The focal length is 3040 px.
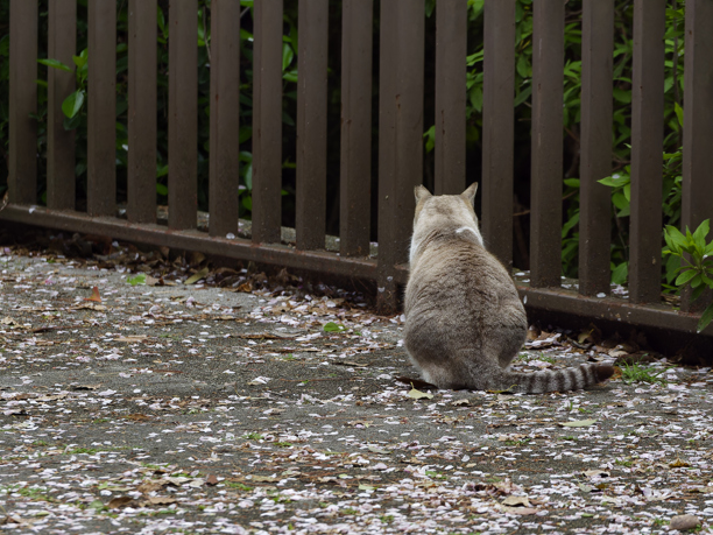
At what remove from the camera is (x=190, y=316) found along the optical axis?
1162cm

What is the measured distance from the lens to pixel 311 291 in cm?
1245

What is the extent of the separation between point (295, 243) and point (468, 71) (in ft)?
4.32

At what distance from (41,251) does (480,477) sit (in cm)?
674

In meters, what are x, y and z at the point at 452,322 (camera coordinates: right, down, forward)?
(0.30, 0.17, 9.46)

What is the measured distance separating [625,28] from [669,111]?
3.03 ft

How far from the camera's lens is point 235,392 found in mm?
9433

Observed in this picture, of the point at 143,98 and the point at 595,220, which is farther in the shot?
the point at 143,98

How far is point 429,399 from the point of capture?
9.33m

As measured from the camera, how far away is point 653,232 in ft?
33.8

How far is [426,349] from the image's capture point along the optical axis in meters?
9.52

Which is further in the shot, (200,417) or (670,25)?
(670,25)

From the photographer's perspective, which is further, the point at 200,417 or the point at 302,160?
the point at 302,160

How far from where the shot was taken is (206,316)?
11635 millimetres

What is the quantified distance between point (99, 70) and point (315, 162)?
1.54 meters

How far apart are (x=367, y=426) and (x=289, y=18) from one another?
23.6 ft

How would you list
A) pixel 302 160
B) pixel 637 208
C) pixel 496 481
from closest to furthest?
pixel 496 481
pixel 637 208
pixel 302 160

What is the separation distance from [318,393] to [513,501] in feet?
7.02

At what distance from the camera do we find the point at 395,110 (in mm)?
11515

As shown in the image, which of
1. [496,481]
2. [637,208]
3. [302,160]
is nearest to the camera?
[496,481]

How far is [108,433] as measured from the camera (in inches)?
332

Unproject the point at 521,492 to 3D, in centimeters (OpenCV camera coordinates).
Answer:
(41, 56, 753)

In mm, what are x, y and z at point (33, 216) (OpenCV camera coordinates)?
(-1469, -233, 13809)
